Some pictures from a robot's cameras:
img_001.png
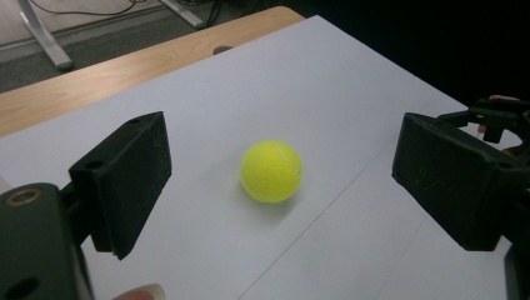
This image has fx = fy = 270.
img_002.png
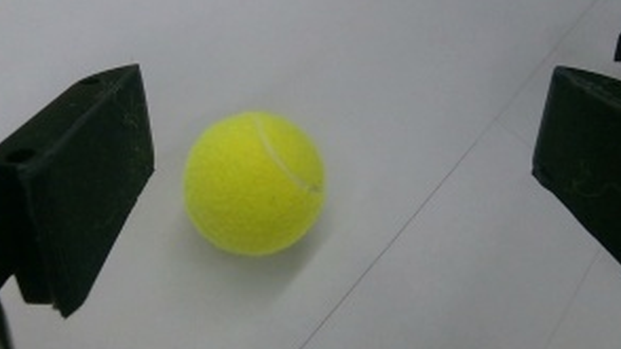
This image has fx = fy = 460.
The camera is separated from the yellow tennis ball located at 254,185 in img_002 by 18.7 cm.
